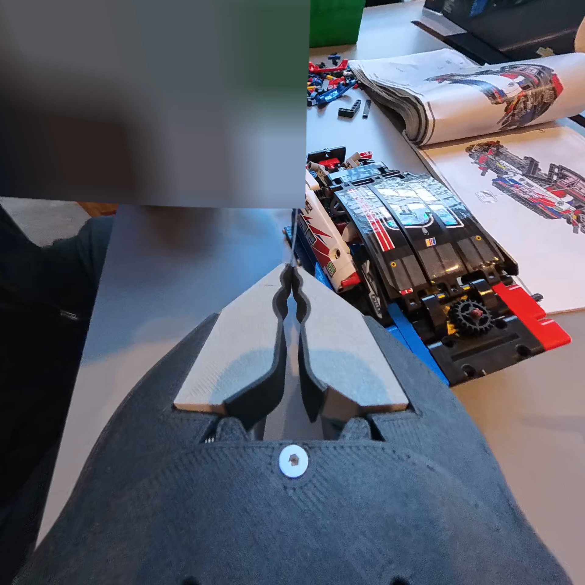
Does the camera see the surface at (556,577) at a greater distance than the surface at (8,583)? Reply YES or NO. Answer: NO
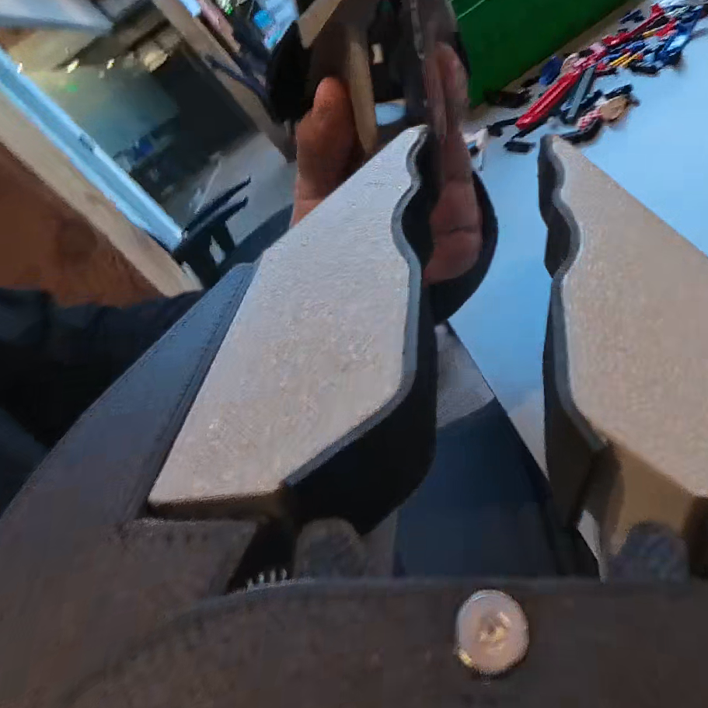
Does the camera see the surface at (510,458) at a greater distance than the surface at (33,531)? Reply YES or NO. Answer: YES
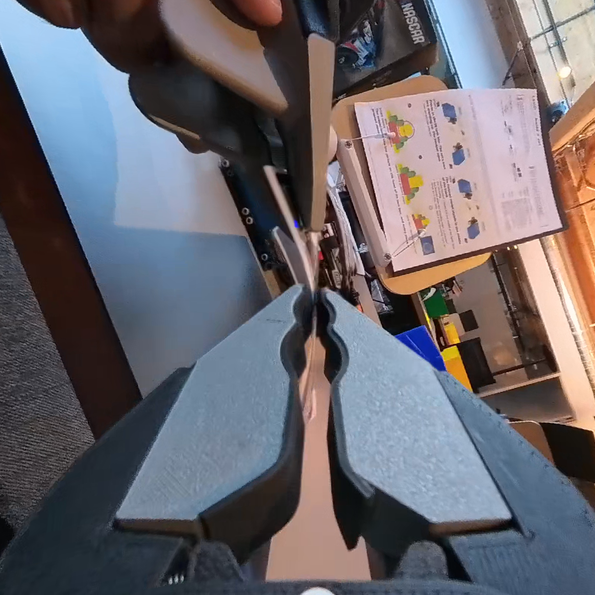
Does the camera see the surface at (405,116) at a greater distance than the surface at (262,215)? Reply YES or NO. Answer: YES
